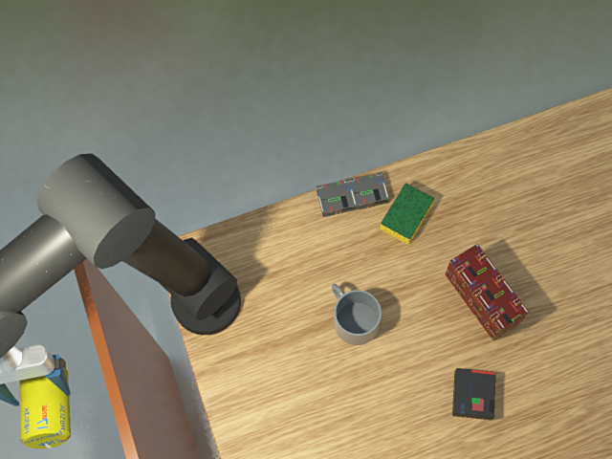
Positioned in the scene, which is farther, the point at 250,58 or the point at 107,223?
the point at 250,58

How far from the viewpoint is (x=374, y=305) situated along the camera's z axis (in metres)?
1.68

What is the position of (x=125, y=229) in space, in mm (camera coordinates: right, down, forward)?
(-226, -1, 1106)

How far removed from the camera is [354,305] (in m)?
1.72

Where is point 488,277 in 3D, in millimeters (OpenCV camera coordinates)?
(340, 90, 1645)

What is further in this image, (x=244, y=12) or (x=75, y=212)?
(x=244, y=12)

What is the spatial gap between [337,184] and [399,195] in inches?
5.08

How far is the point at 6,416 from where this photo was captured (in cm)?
254.4

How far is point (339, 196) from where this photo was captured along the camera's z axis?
1.78 metres

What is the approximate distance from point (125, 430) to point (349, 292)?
475 millimetres

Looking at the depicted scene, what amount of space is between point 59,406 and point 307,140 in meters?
1.58

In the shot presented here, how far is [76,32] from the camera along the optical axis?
300.8cm

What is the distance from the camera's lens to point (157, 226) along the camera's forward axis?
126.6 centimetres

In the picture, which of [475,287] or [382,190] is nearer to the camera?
[475,287]

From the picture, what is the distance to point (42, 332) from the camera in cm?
263.1

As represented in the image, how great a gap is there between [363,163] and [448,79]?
413mm

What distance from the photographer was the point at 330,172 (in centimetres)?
278.9
